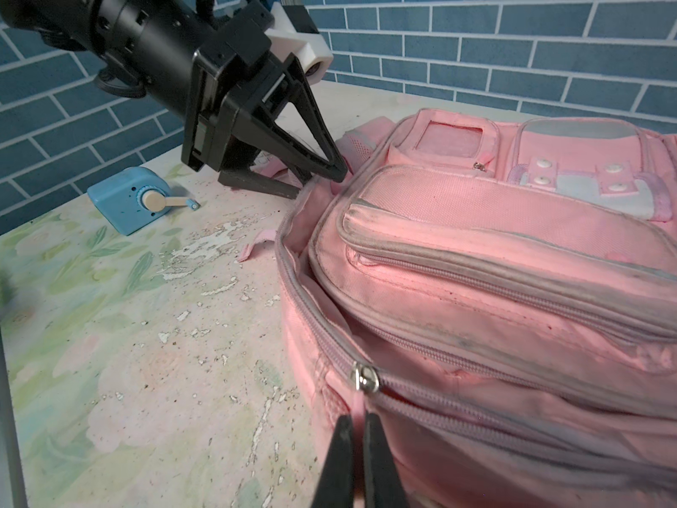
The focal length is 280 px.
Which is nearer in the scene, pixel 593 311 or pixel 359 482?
pixel 359 482

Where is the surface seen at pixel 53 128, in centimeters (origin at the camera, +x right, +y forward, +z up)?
(-49.2, 53.7, 20.3)

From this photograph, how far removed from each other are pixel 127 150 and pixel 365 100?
50.0 cm

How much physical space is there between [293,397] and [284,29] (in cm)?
26.6

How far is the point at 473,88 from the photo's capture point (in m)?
0.540

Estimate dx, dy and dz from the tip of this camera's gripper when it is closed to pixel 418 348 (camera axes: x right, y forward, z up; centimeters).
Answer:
(3.9, 5.9, 0.6)

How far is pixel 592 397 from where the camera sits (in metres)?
0.128

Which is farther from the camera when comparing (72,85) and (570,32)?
(72,85)

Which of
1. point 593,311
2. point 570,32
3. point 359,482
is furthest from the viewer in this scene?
point 570,32

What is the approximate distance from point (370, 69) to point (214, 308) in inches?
24.71

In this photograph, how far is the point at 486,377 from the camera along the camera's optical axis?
5.65 inches

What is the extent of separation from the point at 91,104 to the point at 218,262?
451 mm

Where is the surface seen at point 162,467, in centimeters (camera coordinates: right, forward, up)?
(-12.8, 21.1, -14.6)

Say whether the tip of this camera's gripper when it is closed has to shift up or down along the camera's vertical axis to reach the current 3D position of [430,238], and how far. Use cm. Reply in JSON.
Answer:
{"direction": "up", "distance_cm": 6.3}

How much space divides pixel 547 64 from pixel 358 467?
23.35 inches

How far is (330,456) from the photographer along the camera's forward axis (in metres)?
0.073

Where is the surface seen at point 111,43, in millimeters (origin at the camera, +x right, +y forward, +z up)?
(-133, 182, 115)

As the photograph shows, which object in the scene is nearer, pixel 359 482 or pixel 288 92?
pixel 359 482

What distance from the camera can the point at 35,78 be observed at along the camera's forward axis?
504mm

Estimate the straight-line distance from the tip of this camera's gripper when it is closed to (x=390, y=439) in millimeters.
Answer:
32

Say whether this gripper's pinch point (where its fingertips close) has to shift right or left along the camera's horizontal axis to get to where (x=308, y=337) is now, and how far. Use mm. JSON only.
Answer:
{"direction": "left", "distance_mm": 20}

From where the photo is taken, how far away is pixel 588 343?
14.4 centimetres

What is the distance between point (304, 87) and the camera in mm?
204

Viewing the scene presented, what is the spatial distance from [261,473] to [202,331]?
0.460ft

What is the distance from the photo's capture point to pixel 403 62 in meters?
0.613

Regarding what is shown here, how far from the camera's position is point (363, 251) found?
0.187 meters

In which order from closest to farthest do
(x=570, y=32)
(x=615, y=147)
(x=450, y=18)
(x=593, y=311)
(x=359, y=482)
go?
1. (x=359, y=482)
2. (x=593, y=311)
3. (x=615, y=147)
4. (x=570, y=32)
5. (x=450, y=18)
